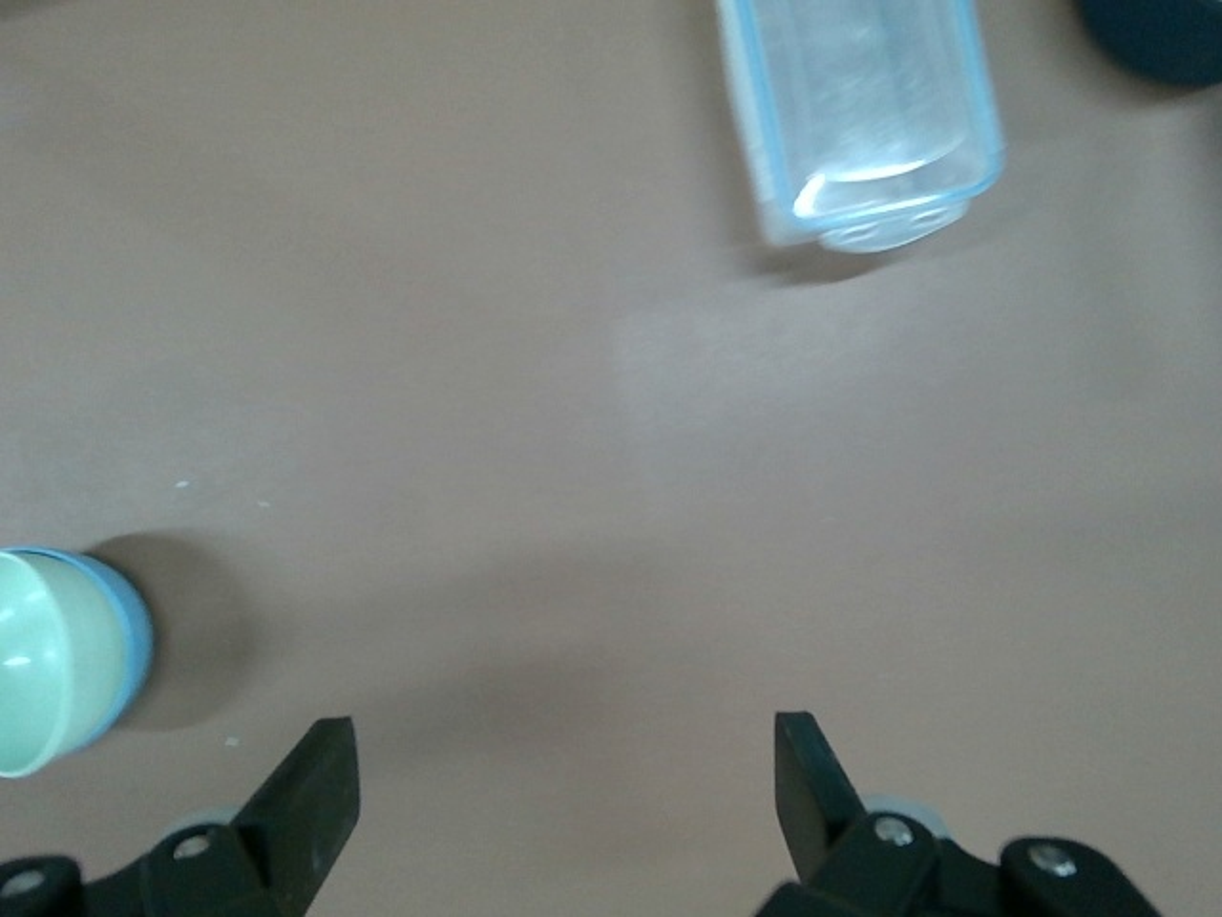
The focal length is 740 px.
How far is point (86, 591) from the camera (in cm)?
43.3
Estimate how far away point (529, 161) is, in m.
0.488
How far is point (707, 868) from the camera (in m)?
0.499
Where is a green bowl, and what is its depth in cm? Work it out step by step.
Location: (42, 660)
Edge pixels: (76, 554), (76, 749)
Apparent size = 749 - 554 = 195 px
Actual size ≈ 11.4 cm
Distance from the camera = focal length * actual size / apparent size = 740 * 11.4 / 195 = 43.3 cm
